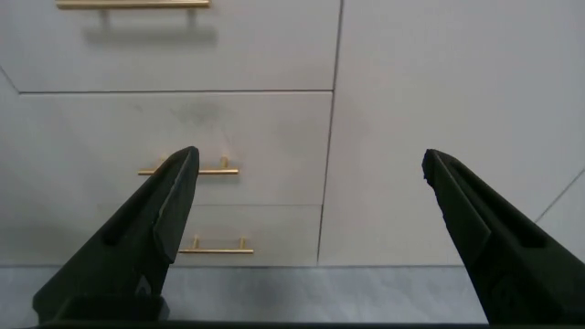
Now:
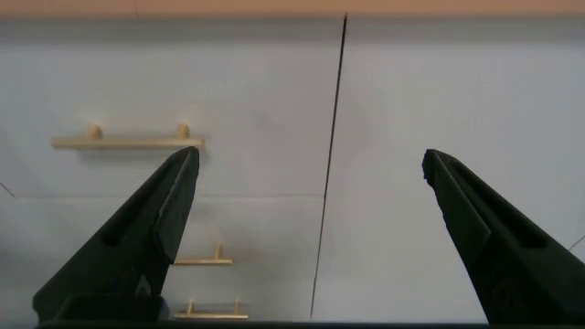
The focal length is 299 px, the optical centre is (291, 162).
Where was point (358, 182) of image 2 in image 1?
[365, 75]
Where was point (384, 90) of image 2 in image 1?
out of view
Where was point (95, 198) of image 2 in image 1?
[95, 96]
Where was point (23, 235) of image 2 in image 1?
[21, 149]
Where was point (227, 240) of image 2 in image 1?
[229, 158]
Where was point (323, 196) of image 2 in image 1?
[328, 96]
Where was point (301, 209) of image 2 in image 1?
[306, 114]
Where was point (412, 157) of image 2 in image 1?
[421, 40]
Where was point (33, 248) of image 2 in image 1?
[32, 168]
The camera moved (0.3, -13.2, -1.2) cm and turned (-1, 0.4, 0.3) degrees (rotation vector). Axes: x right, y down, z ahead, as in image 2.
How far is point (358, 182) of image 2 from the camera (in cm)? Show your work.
In image 1: (365, 75)
Lens distortion: small
With the camera's turn undone = (365, 75) rotated by (1, -0.4, -0.3) degrees = (363, 69)
Disparity in y = 69 − 182 = -113 px
Pixels from centre = 69 − 162 = -93 px
Depth = (focal length × move down − pixels from centre × move ahead) ÷ disparity = (299 × (-13.2) − (-93) × (-1.2)) ÷ (-113) = (-3946.8 − 111.6) ÷ (-113) = -4058.4 ÷ (-113) = 35.9 cm
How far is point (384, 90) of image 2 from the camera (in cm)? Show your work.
In image 1: out of view, so can't triangulate
Depth ≈ 26.8 cm
